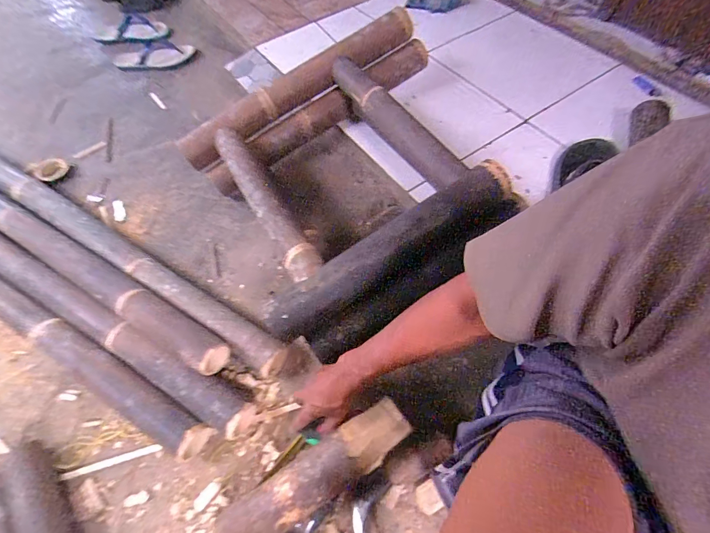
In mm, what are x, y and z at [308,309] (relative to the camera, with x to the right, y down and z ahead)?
(-80, 73, 605)

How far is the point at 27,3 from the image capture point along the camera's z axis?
140.1 cm

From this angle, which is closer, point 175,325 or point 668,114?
point 175,325

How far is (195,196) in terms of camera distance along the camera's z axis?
3.072 ft

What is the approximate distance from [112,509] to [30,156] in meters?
0.98

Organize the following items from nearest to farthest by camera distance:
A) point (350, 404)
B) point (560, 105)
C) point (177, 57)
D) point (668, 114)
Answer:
point (350, 404), point (668, 114), point (560, 105), point (177, 57)

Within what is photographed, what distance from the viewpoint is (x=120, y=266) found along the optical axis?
0.77m

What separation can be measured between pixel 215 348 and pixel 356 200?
0.48 m

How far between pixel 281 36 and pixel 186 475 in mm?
1297

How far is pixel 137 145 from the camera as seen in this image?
1058mm

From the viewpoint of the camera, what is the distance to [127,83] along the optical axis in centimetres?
116.3

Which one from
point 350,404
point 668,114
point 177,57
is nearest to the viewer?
point 350,404

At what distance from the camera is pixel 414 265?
2.114ft

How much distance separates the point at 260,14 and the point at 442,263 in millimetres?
1223

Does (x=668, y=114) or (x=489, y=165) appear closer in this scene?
(x=489, y=165)

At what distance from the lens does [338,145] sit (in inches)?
37.57

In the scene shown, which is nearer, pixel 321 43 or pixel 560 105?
pixel 560 105

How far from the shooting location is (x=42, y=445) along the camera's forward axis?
2.129ft

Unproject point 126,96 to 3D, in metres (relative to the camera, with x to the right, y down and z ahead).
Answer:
(-0.741, -0.550, 1.141)

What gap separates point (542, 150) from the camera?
904 millimetres

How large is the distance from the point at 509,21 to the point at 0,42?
1858mm

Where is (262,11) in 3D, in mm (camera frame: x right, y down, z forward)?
(-340, -934, 1289)

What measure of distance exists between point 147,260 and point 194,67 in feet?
2.53
